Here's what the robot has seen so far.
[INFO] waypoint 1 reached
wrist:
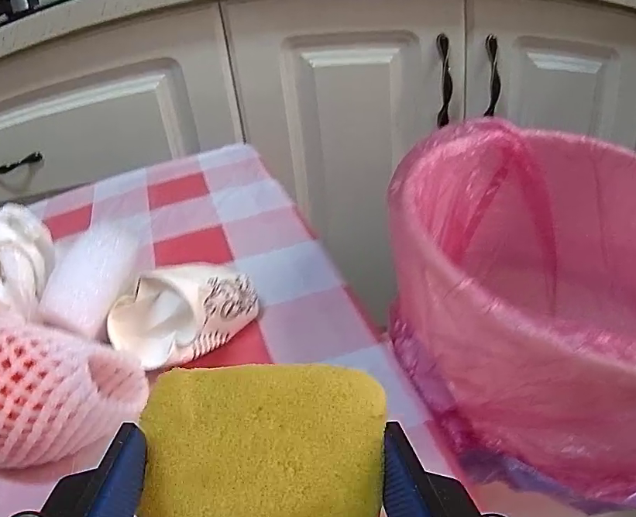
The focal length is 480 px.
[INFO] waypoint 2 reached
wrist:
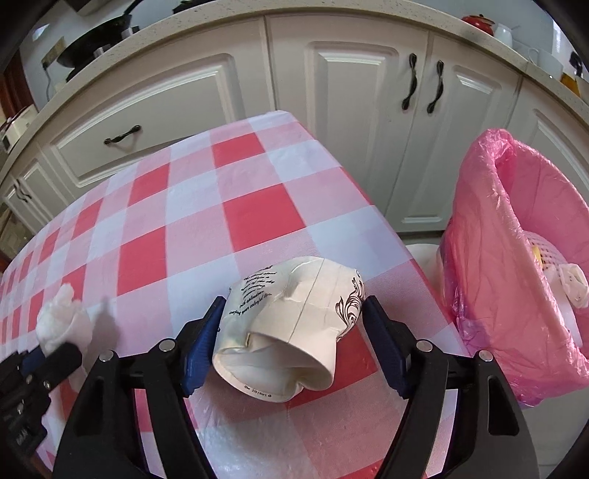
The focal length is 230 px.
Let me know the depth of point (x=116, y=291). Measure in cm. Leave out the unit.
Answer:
14.7
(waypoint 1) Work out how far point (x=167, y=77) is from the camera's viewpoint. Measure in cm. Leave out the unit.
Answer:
56.4
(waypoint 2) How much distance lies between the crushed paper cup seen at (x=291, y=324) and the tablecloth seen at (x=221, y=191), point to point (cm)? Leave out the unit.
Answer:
16.0
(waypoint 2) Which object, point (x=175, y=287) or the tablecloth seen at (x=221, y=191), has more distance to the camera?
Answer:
tablecloth seen at (x=221, y=191)
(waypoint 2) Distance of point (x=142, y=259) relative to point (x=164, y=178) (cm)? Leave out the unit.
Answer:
10.8
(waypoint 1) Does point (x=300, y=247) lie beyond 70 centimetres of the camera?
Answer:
No.
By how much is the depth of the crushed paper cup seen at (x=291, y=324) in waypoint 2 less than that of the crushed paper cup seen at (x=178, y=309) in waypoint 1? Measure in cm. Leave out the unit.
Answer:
15.7
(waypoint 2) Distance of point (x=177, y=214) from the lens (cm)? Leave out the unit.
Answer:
18.9
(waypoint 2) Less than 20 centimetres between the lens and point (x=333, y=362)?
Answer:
Yes.
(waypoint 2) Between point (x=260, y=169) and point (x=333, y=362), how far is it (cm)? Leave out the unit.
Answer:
18.8
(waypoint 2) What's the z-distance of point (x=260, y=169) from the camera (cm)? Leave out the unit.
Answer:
21.4
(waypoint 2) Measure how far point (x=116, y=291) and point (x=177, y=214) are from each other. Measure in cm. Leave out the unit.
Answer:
9.2
